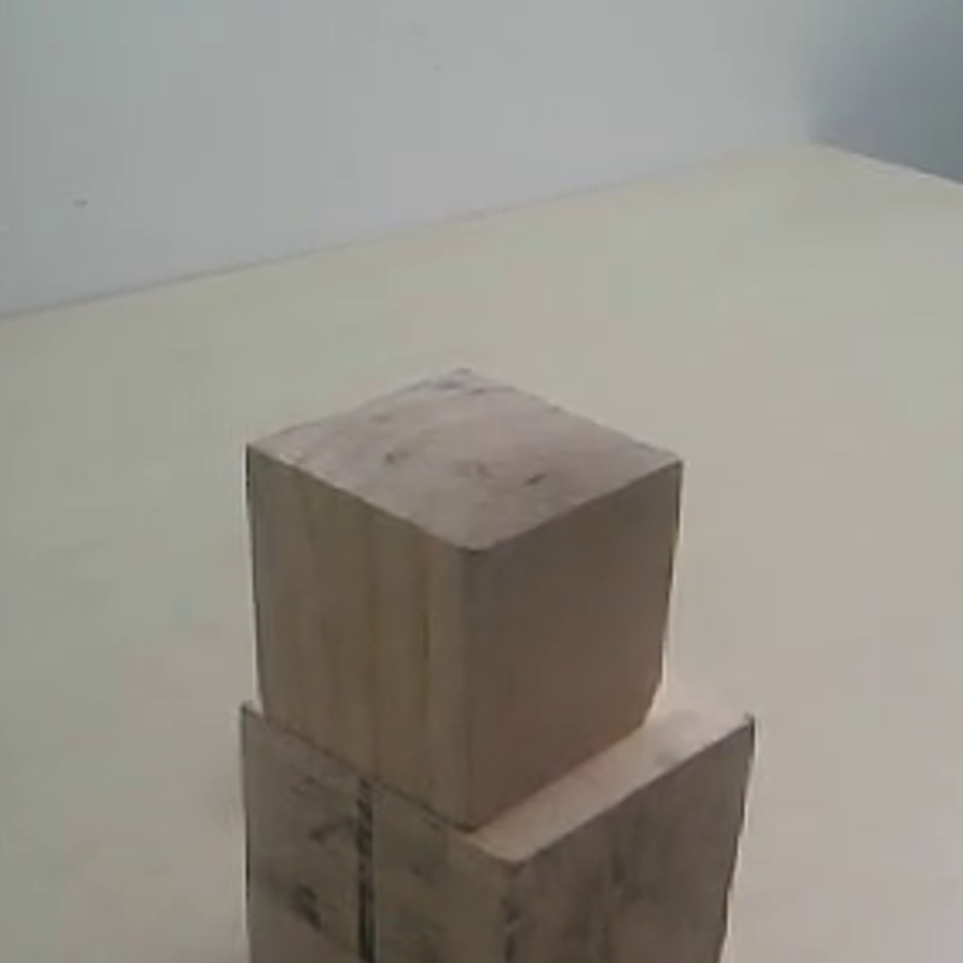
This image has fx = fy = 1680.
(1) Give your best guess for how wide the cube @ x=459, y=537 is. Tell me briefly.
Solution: Around 8.2 cm, I'd say.
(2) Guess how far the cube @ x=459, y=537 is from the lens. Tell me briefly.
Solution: Estimated at 29.1 cm.
